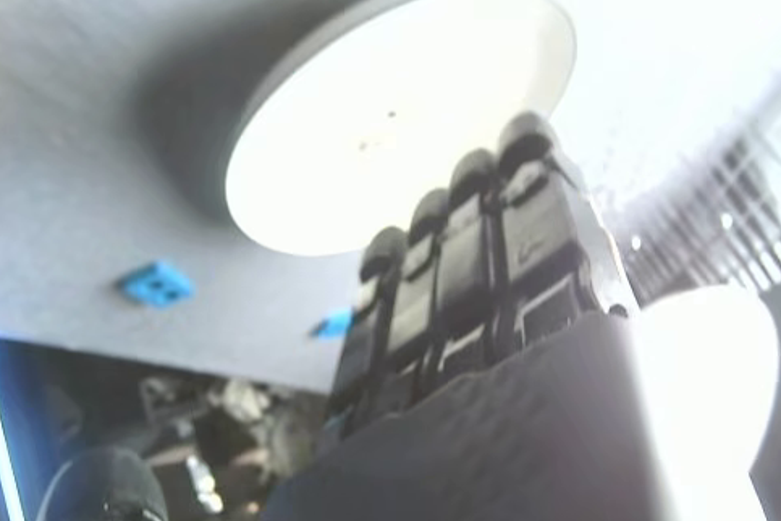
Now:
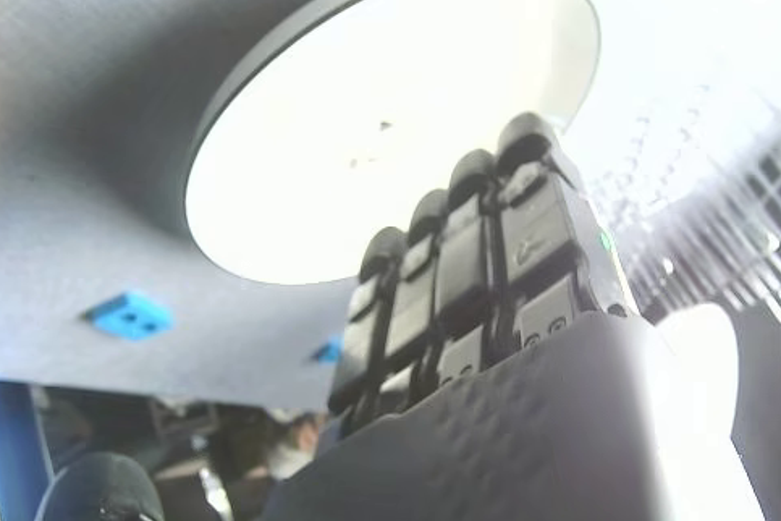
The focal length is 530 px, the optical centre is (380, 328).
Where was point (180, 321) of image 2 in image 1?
[200, 290]
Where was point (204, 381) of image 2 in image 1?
[213, 352]
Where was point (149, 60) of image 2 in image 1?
[204, 57]
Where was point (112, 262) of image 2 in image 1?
[148, 233]
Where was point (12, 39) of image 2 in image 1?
[98, 37]
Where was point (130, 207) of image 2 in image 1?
[170, 183]
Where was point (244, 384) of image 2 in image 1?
[247, 357]
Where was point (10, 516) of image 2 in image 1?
[24, 479]
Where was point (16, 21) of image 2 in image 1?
[104, 23]
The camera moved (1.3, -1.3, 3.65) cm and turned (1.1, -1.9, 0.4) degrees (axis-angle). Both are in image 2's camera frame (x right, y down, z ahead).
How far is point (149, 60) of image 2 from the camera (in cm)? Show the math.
Same point in image 1: (204, 57)
Lens distortion: small
With the camera's turn undone = (204, 57) rotated by (-1.1, 1.9, -0.4) degrees = (223, 74)
Parallax in x = 223 − 149 = 74 px
Pixels from centre = 223 − 380 = -157 px
Depth = (focal length × move right − pixels from centre × move ahead) / parallax = (530 × 1.3 − (-157) × 3.65) / 74 = (689 − (-573.05)) / 74 = 1262.05 / 74 = 17.1 cm
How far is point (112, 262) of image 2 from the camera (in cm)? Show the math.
Same point in image 1: (148, 233)
Lens distortion: small
With the camera's turn undone = (148, 233) rotated by (-1.1, 1.9, -0.4) degrees = (169, 246)
Parallax in x = 169 − 112 = 57 px
Pixels from centre = 169 − 380 = -211 px
Depth = (focal length × move right − pixels from centre × move ahead) / parallax = (530 × 1.3 − (-211) × 3.65) / 57 = (689 − (-770.15)) / 57 = 1459.15 / 57 = 25.6 cm
